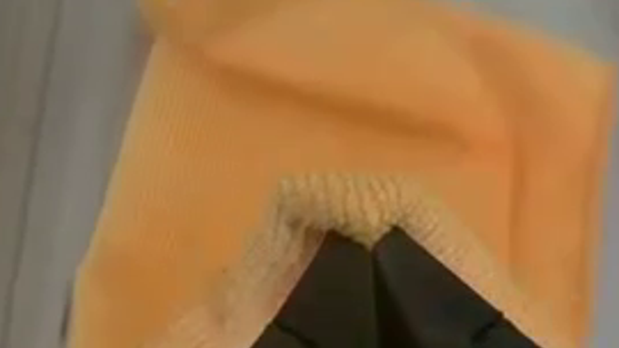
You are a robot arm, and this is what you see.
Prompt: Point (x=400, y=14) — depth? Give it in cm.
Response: 27.0 cm

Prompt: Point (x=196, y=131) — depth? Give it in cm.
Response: 24.5 cm

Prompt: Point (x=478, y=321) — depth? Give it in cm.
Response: 7.6 cm

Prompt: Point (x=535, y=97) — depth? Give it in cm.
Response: 27.0 cm

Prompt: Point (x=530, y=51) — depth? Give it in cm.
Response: 27.7 cm

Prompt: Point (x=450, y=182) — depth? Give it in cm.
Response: 25.6 cm

